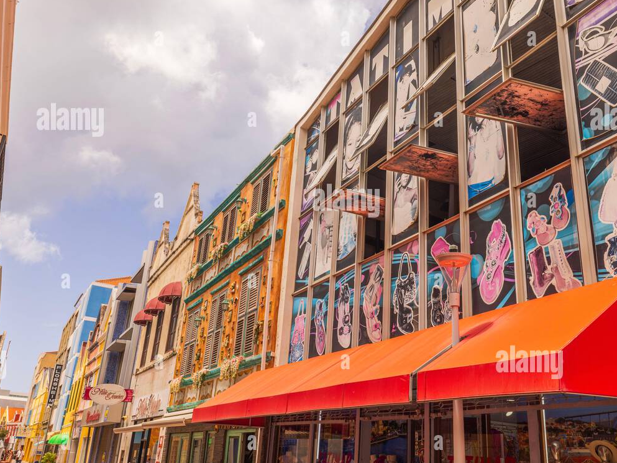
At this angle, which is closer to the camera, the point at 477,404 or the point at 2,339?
the point at 477,404

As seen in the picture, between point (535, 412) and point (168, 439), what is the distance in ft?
51.0

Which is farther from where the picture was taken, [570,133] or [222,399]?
[222,399]

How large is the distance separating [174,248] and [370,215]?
16724 millimetres

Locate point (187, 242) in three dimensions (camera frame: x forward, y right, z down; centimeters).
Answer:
(2415, -515, 45)

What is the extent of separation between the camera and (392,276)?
408 inches

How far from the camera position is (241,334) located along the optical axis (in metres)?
16.1

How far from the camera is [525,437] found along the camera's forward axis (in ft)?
22.0

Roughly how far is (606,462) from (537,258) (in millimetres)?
2557

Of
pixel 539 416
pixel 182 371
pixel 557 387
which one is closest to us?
pixel 557 387

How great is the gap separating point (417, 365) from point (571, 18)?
523 centimetres

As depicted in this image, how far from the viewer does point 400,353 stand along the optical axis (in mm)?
7641

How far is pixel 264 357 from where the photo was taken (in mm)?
14077

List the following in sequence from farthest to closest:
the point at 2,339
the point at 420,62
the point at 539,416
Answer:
the point at 2,339 > the point at 420,62 > the point at 539,416

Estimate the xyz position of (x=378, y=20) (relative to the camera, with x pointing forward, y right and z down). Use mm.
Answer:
(13116, 1671, -5041)

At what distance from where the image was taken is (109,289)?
55763mm

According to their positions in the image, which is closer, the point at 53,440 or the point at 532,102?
the point at 532,102

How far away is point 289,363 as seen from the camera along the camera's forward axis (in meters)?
13.2

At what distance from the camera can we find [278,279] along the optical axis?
48.9 feet

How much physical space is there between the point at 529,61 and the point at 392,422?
6375mm

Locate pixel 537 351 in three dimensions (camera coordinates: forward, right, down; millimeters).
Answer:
(4814, 2051, 1074)

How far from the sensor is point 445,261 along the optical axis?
646cm

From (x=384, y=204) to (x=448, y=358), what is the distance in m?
5.74
